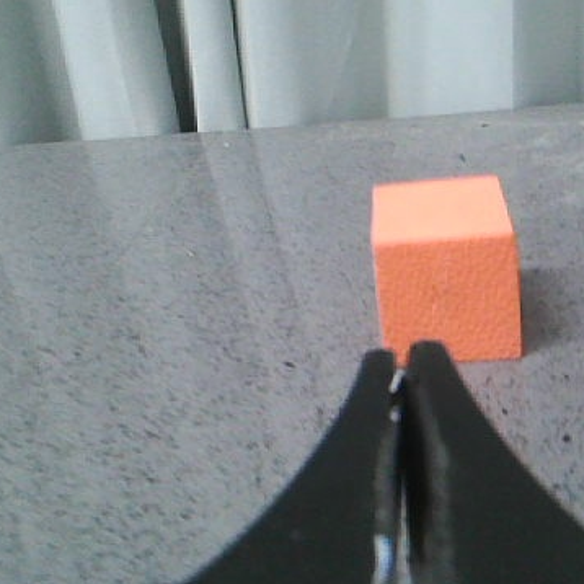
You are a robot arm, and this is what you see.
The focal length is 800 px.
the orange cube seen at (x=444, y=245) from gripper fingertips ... 20.5 cm
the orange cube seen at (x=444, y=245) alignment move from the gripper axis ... right: 1.3 cm; down: 6.4 cm
